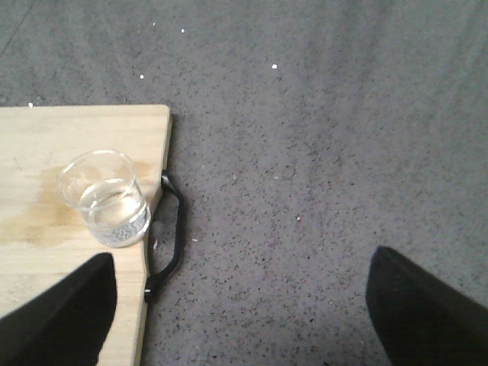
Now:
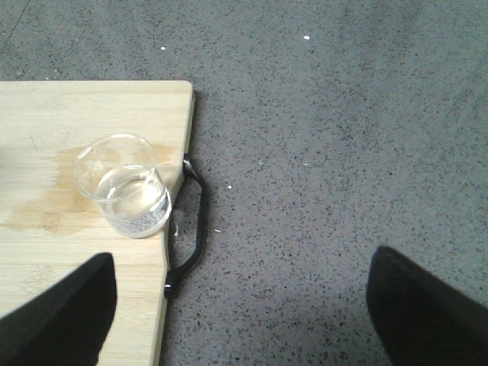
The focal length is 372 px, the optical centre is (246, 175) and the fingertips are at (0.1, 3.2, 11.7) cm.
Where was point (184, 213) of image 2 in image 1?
[162, 224]
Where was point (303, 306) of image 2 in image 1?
[275, 305]
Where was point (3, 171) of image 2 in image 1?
out of view
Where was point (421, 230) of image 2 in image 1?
[381, 233]
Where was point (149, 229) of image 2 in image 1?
[130, 239]
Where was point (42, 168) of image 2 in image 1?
[25, 186]
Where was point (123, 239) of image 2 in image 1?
[105, 249]
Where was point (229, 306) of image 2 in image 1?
[206, 308]
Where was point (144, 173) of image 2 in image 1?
[124, 186]
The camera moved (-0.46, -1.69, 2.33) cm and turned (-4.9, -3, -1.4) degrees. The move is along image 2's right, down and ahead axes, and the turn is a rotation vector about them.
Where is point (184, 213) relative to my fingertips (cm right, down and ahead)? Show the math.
In image 1: (162, 224)
Lens distortion: small
Corrected for the turn = (162, 224) rotated by (4.9, 3, 1.4) degrees = (182, 190)
Parallax in y = 190 - 213 = -23 px
Pixels from centre = 190 - 175 = 15 px
Depth = (focal length * move down - pixels from centre * move ahead) / parallax = (372 * (-1.69) - 15 * 2.33) / (-23) = (-628.68 - 34.95) / (-23) = -663.63 / (-23) = 28.9 cm
Right of the camera = (x - centre x) * depth / focal length = (184 - 246) * 28.9 / 372 = -4.8 cm
Down from the camera = (y - centre y) * depth / focal length = (213 - 175) * 28.9 / 372 = 3.0 cm
From the fingertips = (right, down, depth) - fingertips = (-4.8, 3.0, 28.9) - (0.1, 3.2, 11.7) = (-4.9, -0.2, 17.2) cm
If I closed now, would that point be between the fingertips? no
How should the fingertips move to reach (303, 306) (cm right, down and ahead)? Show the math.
In image 1: (275, 305)
Lens distortion: small
Corrected for the turn = (275, 305) rotated by (4.9, 3, 1.4) degrees = (291, 272)
Parallax in y = 272 - 306 = -34 px
Pixels from centre = 272 - 175 = 97 px
Depth = (focal length * move down - pixels from centre * move ahead) / parallax = (372 * (-1.69) - 97 * 2.33) / (-34) = (-628.68 - 226.01) / (-34) = -854.69 / (-34) = 25.1 cm
Right of the camera = (x - centre x) * depth / focal length = (303 - 246) * 25.1 / 372 = 3.8 cm
Down from the camera = (y - centre y) * depth / focal length = (306 - 175) * 25.1 / 372 = 8.8 cm
From the fingertips = (right, down, depth) - fingertips = (3.8, 8.8, 25.1) - (0.1, 3.2, 11.7) = (3.7, 5.6, 13.4) cm
If I closed now, would that point be between the fingertips? no
